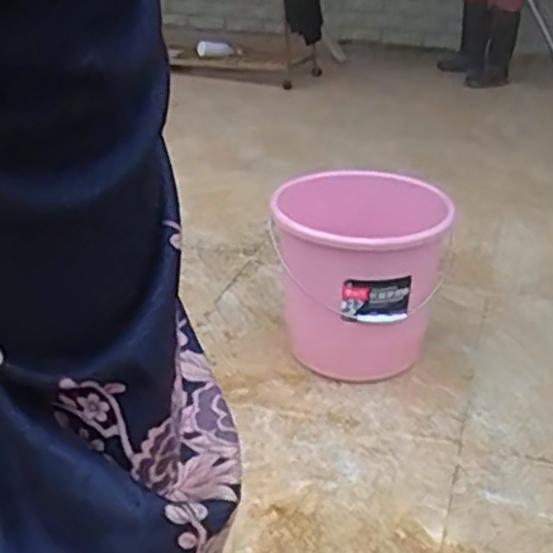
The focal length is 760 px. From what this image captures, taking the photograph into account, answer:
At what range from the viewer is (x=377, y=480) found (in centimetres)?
120.6

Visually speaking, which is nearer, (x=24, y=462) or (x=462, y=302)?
(x=24, y=462)

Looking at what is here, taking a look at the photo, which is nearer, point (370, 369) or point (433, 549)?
point (433, 549)

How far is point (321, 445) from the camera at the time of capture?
1288 millimetres

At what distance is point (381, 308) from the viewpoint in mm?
1335

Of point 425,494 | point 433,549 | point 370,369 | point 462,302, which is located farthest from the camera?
point 462,302

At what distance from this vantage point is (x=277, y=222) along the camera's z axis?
138.0 cm

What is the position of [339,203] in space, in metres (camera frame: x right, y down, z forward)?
(0.117, -0.134, 1.414)

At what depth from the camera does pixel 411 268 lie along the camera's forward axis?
1350 mm

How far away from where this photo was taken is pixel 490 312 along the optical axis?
1.728 meters

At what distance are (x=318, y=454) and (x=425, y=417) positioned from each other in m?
0.220

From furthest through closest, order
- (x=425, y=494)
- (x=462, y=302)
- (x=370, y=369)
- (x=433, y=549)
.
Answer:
(x=462, y=302), (x=370, y=369), (x=425, y=494), (x=433, y=549)

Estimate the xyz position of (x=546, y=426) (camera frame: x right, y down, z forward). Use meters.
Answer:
(0.496, 0.275, 1.350)

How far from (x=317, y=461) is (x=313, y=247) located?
1.234 feet

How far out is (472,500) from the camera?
3.852ft

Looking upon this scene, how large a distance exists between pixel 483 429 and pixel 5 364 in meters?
1.189

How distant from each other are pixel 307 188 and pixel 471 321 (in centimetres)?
54.1

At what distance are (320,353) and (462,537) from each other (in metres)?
0.529

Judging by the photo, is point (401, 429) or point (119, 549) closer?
point (119, 549)

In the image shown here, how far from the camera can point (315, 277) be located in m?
1.362

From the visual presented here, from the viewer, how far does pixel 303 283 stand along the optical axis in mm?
1370

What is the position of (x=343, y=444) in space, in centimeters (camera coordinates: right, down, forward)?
(11.6, 29.2, 129.3)

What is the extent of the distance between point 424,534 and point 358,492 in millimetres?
130
